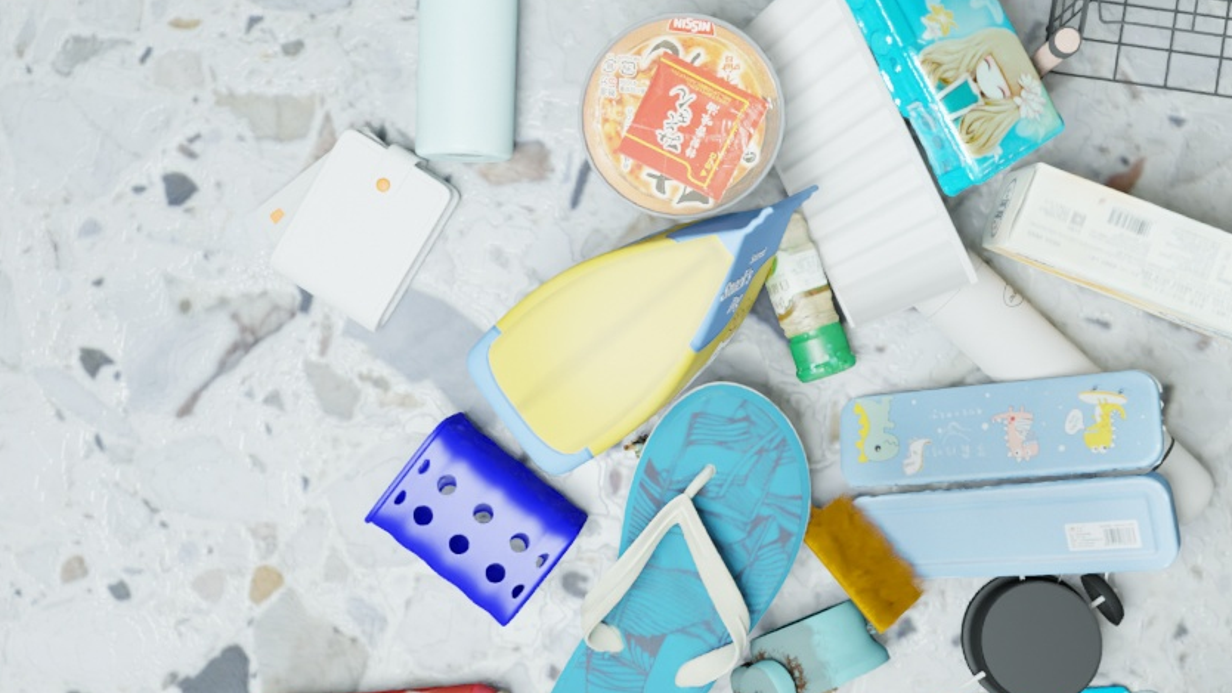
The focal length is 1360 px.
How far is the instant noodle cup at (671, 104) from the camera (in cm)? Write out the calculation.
Edge pixels: (682, 14), (682, 219)
Real size across the line of sight ≈ 13.1 cm
Size in the image = 219 - 14 = 205 px
Depth = focal length * real size / size in the image = 1360 * 13.1 / 205 = 86.9 cm
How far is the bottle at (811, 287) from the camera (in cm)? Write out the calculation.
Edge pixels: (791, 217), (844, 370)
Real size across the line of sight ≈ 10.8 cm
Size in the image = sqrt((844 - 791)^2 + (370 - 217)^2) = 162 px
Depth = focal length * real size / size in the image = 1360 * 10.8 / 162 = 90.7 cm
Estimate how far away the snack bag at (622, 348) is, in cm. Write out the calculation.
Edge pixels: (502, 422), (815, 189)
Real size across the line of sight ≈ 23.8 cm
Size in the image = sqrt((815 - 502)^2 + (422 - 189)^2) = 390 px
Depth = focal length * real size / size in the image = 1360 * 23.8 / 390 = 83.0 cm
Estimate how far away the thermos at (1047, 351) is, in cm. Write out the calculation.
Edge pixels: (957, 289), (1200, 514)
Real size across the line of sight ≈ 21.7 cm
Size in the image = sqrt((1200 - 957)^2 + (514 - 289)^2) = 331 px
Depth = focal length * real size / size in the image = 1360 * 21.7 / 331 = 89.2 cm
